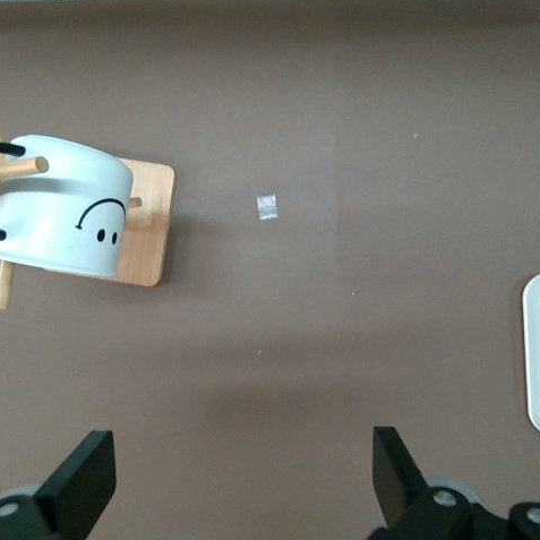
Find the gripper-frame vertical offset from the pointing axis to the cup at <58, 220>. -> up by 3.4 inches
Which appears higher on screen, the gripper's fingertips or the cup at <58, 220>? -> the cup at <58, 220>
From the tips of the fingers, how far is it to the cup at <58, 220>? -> 7.9 inches
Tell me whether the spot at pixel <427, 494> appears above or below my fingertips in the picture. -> below
